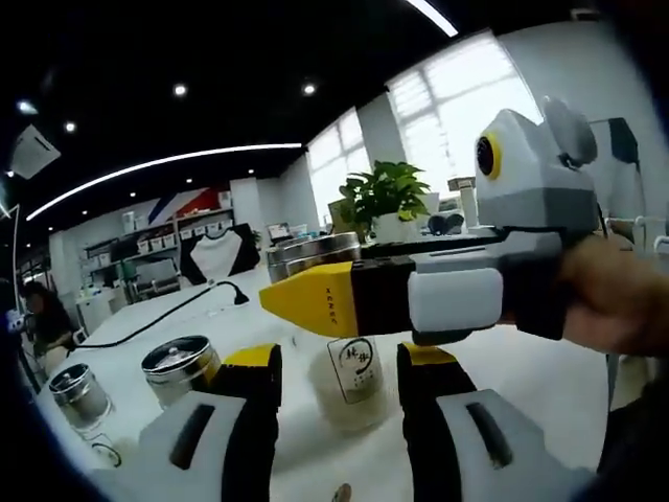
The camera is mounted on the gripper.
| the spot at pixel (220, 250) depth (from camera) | 41.6 inches. |
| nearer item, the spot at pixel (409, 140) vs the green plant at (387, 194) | The green plant at (387, 194). |
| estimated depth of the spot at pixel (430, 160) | 89.3 inches. |
